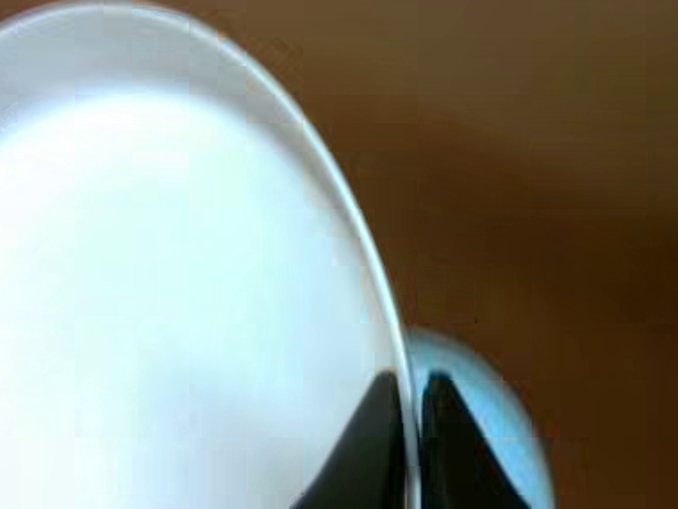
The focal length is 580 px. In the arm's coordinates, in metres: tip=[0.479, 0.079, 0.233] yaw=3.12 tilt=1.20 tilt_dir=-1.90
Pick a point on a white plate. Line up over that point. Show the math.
White plate: pixel (125, 331)
Where the gripper would land: (292, 446)
Gap right in the picture ≈ -0.034 m
Gap up in the picture ≈ 0.027 m
Picture right, in the arm's axes = (cos(yaw), sin(yaw)) = (cos(3.12), sin(3.12)) = (-1.000, 0.022)
Picture up, in the arm's axes = (-sin(yaw), cos(yaw)) = (-0.022, -1.000)
Move = gap right · picture right + gap up · picture up = -0.034 · (-1.000, 0.022) + 0.027 · (-0.022, -1.000) = (0.033, -0.028) m
Target = tip + move = (0.479, 0.079) + (0.033, -0.028) = (0.512, 0.051) m
Length of the move = √(0.033² + (-0.028)²) = 0.043 m
Lined up before the move (within 0.02 m)? 0.043 ≥ 0.02, so no
